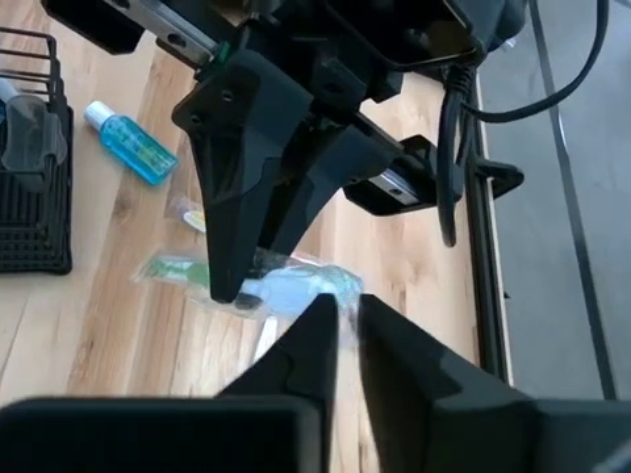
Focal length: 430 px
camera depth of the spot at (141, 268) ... 371 millimetres
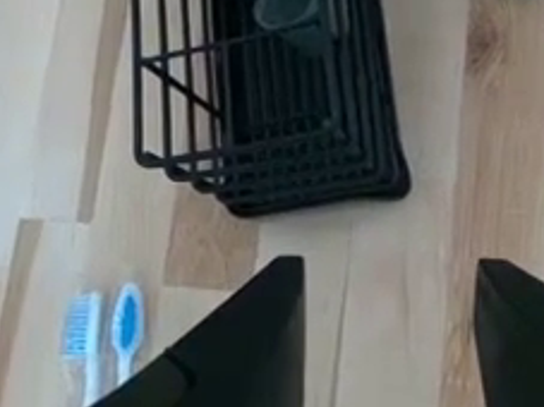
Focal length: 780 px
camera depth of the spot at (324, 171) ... 333 millimetres
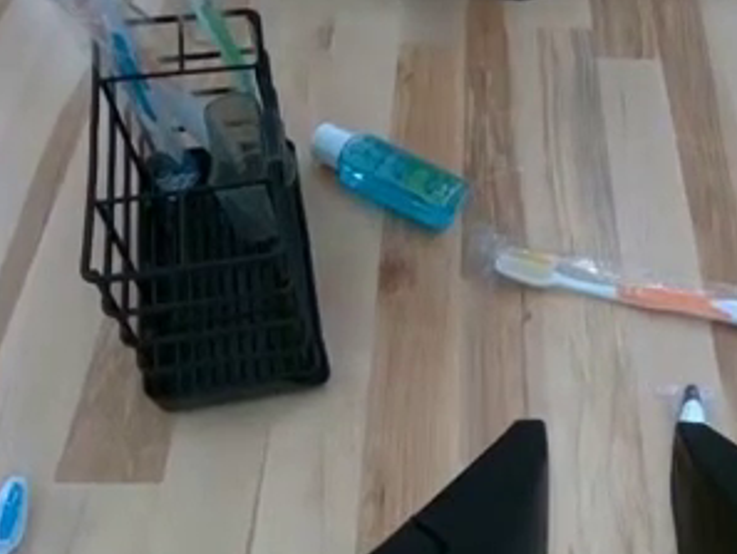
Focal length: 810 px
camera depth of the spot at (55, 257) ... 458 millimetres
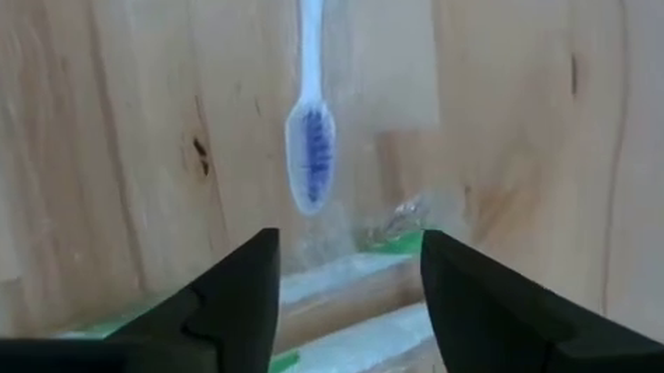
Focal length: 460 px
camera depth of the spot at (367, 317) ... 144 millimetres
